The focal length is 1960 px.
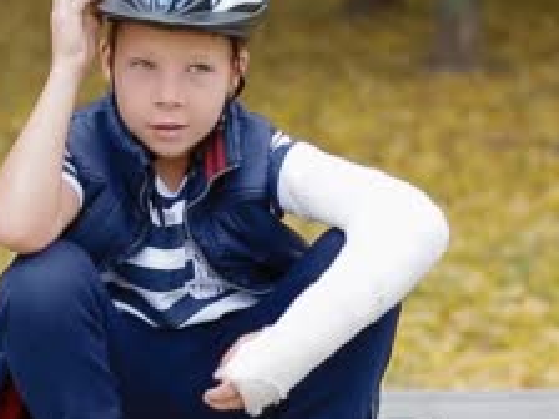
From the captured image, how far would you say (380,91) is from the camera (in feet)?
45.1

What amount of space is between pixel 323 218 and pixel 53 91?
0.63m

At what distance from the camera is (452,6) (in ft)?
47.0

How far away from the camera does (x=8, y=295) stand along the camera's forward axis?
4.04 m

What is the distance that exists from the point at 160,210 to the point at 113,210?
0.43 feet

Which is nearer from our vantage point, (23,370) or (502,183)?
(23,370)

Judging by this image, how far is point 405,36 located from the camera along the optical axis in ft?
55.1

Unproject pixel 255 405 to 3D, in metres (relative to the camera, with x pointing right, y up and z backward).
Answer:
(-0.05, -0.39, -3.93)

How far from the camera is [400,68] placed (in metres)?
14.8

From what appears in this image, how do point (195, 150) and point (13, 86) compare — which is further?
point (13, 86)

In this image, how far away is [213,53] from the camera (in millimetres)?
4204

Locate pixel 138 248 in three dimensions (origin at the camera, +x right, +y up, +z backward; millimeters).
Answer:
(-312, -86, -4340)

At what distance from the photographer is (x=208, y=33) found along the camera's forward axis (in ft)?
13.7

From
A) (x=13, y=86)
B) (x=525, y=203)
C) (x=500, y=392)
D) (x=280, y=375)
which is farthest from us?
(x=13, y=86)

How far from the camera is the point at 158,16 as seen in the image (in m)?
4.08

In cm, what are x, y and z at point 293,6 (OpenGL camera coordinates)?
(13, 199, -1930)

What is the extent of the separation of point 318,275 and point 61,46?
0.73 metres

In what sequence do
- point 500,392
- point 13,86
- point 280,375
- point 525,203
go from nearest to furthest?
1. point 280,375
2. point 500,392
3. point 525,203
4. point 13,86

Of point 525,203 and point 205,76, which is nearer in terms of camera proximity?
point 205,76

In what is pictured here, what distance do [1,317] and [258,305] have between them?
22.8 inches

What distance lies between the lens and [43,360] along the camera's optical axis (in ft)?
13.3

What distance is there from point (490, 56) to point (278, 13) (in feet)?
12.1

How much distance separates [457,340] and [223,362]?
11.0 ft
